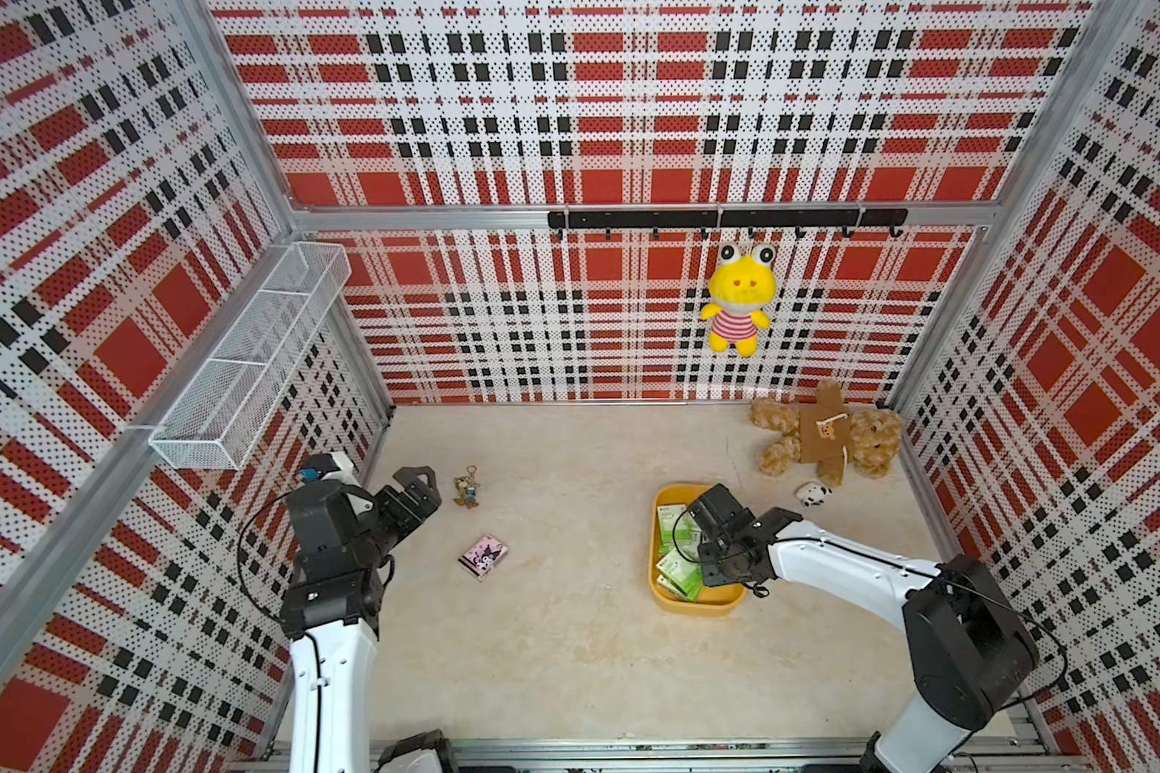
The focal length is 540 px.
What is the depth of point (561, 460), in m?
1.153
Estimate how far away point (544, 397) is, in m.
1.286
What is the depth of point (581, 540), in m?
1.017
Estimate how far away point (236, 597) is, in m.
0.800
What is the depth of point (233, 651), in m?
0.792
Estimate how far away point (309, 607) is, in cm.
51.6
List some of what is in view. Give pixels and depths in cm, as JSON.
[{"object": "pink tissue pack", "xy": [487, 553], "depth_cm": 97.2}, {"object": "small keychain charm", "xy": [468, 494], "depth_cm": 107.5}, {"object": "white wire mesh basket", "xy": [216, 416], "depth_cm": 70.5}]
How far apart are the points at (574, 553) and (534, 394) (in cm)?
44.7
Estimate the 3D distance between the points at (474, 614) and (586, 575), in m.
0.204
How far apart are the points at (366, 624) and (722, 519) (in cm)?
43.8
